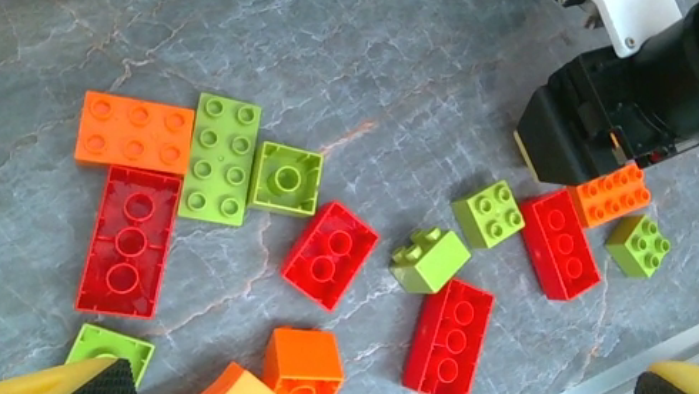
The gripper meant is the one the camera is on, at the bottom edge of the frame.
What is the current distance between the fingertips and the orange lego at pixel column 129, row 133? 0.205 m
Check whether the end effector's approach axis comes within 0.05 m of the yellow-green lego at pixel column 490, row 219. no
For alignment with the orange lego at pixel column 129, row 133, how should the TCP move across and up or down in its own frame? left 0.117 m / down 0.021 m
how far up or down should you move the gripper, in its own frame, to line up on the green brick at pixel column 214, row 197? down 0.056 m
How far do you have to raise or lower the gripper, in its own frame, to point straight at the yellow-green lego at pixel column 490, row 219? down 0.094 m
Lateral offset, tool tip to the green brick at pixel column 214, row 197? left 0.083 m
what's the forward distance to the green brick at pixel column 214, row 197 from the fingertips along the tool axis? 0.173 m
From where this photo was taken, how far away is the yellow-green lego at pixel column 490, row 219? 0.332 m
